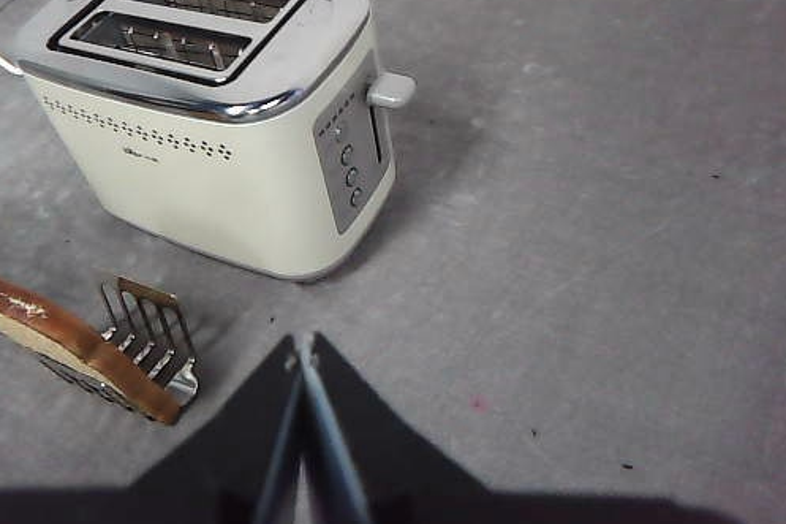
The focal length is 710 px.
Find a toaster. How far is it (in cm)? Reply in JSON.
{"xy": [220, 121], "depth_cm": 41.5}
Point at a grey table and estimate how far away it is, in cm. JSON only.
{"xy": [606, 233], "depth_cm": 51.3}
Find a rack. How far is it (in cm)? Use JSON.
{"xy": [141, 345], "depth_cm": 52.6}
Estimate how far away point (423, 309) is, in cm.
50.2
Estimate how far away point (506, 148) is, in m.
0.588
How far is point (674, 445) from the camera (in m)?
0.408
